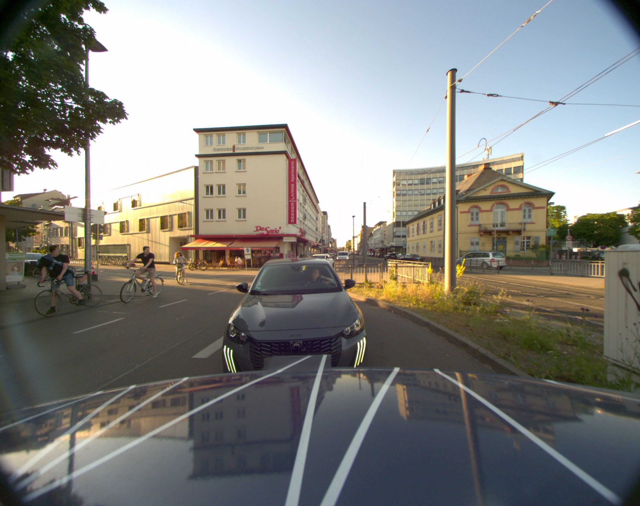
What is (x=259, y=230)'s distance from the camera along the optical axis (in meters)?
23.9

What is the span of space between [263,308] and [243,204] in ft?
81.7

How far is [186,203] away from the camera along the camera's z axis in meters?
27.3

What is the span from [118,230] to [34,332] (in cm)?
3994

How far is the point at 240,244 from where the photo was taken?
23466 millimetres

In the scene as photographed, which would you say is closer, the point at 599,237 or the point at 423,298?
the point at 423,298

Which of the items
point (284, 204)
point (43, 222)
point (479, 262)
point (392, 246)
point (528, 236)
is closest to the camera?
point (43, 222)

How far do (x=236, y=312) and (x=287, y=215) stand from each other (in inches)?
954

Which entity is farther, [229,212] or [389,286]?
[229,212]

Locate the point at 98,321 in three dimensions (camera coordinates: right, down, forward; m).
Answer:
(-5.82, 1.71, 5.88)

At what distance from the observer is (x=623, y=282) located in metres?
2.01

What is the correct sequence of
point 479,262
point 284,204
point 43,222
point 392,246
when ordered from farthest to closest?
point 392,246 → point 284,204 → point 479,262 → point 43,222

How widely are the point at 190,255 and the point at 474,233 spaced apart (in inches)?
1465

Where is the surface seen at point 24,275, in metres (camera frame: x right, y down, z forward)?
(-13.05, 0.88, 9.87)

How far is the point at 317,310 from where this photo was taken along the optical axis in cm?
294

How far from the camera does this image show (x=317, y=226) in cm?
6127

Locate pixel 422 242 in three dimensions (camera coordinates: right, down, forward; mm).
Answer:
(20873, -2609, 46358)

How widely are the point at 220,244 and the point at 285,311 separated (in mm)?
23466

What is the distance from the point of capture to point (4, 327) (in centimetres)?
532

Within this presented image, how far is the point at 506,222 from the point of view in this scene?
2983 centimetres

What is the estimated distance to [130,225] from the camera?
1327 inches

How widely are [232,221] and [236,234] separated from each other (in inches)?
60.8

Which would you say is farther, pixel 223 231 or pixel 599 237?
pixel 599 237
